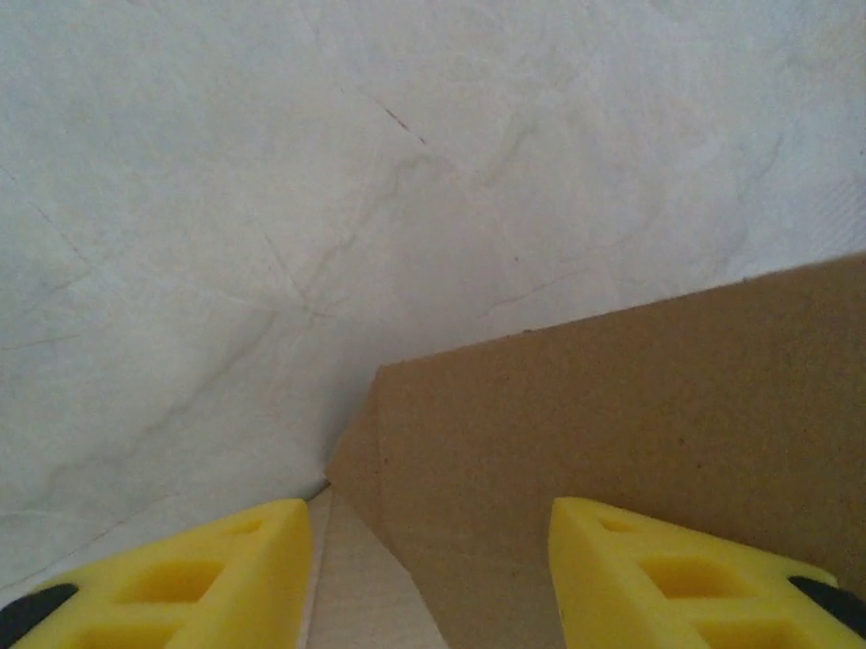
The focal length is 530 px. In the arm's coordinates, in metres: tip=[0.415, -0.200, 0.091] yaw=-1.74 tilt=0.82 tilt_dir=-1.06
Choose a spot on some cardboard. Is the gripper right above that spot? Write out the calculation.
Cardboard: pixel (701, 411)
Spot straight below the gripper: (267, 460)
Offset right in the picture ≈ 0.018 m
Offset up in the picture ≈ 0.022 m
Picture right, in the arm's axes = (cos(yaw), sin(yaw)) = (cos(-1.74), sin(-1.74)) = (-0.168, -0.986)
Picture up, in the arm's axes = (-sin(yaw), cos(yaw)) = (0.986, -0.168)
Move = offset right · picture right + offset up · picture up = 0.018 · (-0.168, -0.986) + 0.022 · (0.986, -0.168) = (0.019, -0.021) m
Goal = tip + move = (0.415, -0.200) + (0.019, -0.021) = (0.434, -0.221) m
Distance to move = √(0.019² + (-0.021)²) = 0.028 m
Lined up (within 0.02 m)? 0.028 ≥ 0.02, so no
